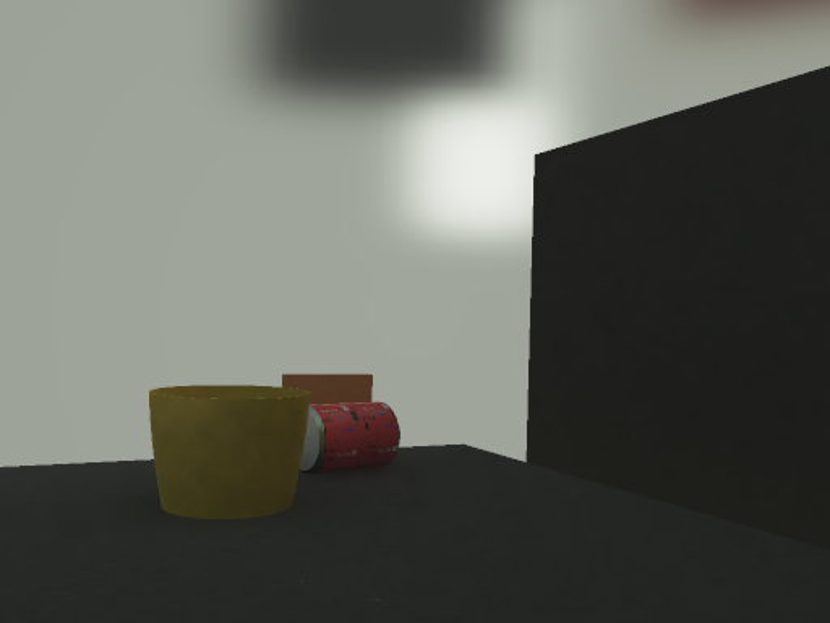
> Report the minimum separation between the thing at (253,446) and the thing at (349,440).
76 mm
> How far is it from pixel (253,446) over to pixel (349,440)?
213 mm
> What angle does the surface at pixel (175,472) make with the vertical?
9°
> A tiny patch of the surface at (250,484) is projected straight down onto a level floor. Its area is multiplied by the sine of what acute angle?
10°
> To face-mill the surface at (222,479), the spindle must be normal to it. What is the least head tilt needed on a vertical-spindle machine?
81°
